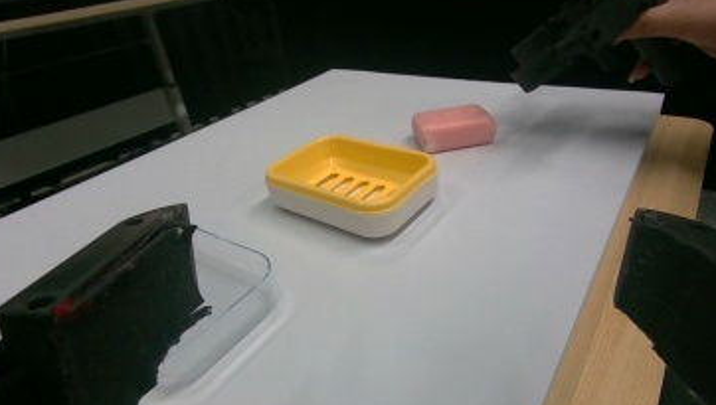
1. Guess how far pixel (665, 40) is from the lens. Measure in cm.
approximately 36.5 cm
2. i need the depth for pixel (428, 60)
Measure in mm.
approximately 1184 mm
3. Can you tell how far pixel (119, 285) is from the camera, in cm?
approximately 6.7 cm
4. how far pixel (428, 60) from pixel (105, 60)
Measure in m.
approximately 1.446 m
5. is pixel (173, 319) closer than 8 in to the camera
yes
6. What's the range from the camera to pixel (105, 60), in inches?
approximately 72.6 in
